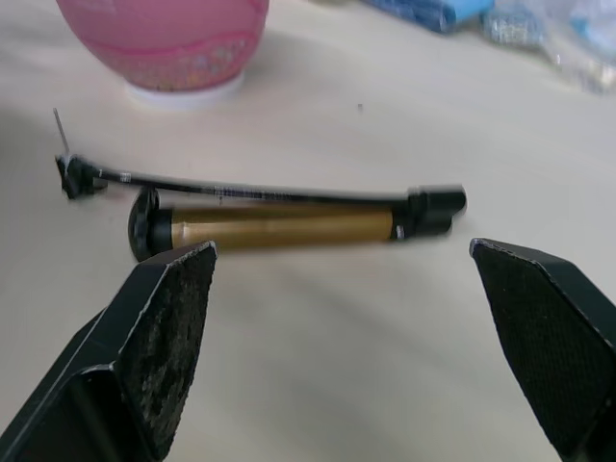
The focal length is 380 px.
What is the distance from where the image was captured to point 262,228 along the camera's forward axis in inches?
7.27

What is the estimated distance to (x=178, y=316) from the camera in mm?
75

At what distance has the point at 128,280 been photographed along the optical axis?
6.9cm

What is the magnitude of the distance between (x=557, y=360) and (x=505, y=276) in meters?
0.022

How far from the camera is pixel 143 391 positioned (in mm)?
62

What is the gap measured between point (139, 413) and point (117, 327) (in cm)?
1.5

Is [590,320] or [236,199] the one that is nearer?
[590,320]

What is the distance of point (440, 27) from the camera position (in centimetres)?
41.0

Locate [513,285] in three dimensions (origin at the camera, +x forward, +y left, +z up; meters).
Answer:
(0.083, -0.046, -0.012)

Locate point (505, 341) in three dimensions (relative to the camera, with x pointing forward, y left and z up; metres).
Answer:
(0.087, -0.046, -0.026)

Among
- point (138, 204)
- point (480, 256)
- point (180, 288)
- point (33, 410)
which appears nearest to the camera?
point (33, 410)

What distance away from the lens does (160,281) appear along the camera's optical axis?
0.225ft

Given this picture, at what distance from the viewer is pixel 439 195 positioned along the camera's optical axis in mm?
196

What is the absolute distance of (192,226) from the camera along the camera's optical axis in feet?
0.593

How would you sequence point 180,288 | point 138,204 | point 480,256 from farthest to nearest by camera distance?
1. point 138,204
2. point 480,256
3. point 180,288

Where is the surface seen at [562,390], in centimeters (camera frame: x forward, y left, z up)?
(6.7, -4.6, -2.9)

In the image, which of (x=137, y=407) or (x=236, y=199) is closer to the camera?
(x=137, y=407)

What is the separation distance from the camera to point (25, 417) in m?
0.053

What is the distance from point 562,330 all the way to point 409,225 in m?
0.131

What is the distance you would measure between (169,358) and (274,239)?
0.118 meters

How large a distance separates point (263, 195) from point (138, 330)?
13.7 centimetres

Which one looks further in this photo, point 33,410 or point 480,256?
point 480,256

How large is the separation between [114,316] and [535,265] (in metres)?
0.079
